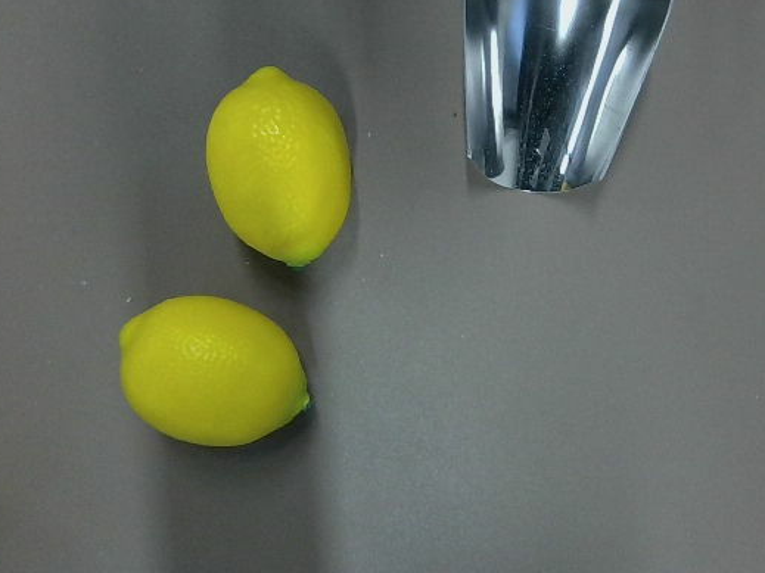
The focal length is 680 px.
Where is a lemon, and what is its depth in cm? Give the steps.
Position in the image: (211, 370)
Endpoints: (121, 371), (302, 371)
Size in the image = 302 - 121 = 181 px
Physical size ≈ 8.2 cm
Distance from the camera = focal length × physical size / size in the image = 680 × 8.2 / 181 = 30.8 cm
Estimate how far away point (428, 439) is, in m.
0.38
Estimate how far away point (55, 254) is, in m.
0.36
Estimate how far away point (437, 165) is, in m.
0.36
